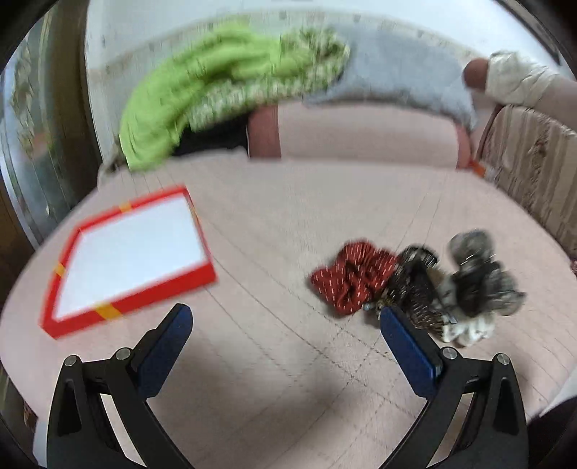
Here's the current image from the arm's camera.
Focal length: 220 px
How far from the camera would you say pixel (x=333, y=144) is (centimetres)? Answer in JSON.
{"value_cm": 59.1}
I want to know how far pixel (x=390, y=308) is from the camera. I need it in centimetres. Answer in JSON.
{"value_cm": 9.9}
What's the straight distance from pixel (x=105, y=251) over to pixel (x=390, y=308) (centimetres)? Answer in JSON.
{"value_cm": 37.5}
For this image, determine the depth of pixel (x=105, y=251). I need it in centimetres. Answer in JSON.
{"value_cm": 26.2}
